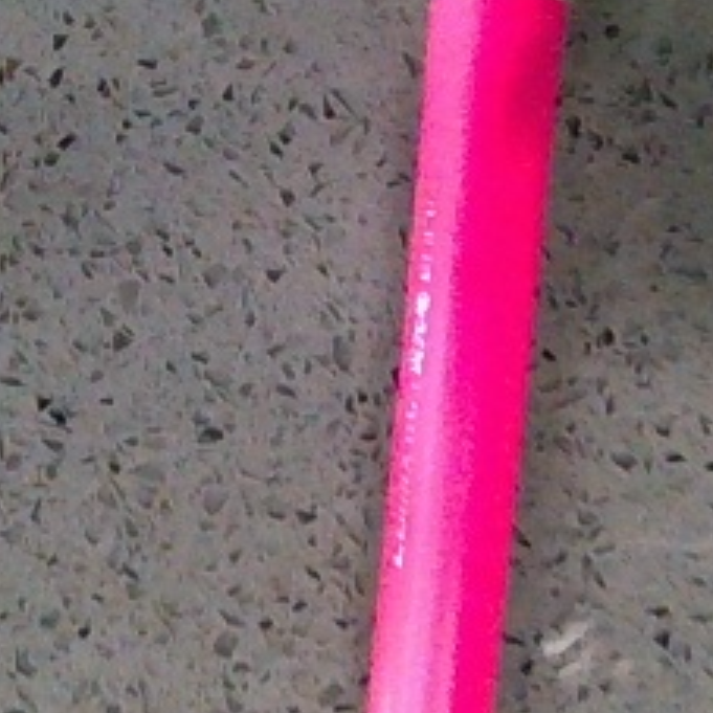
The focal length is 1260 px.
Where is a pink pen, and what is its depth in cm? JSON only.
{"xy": [500, 7], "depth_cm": 13.8}
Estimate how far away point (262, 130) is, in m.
0.15
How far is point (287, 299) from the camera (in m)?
0.16
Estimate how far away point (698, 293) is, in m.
0.15
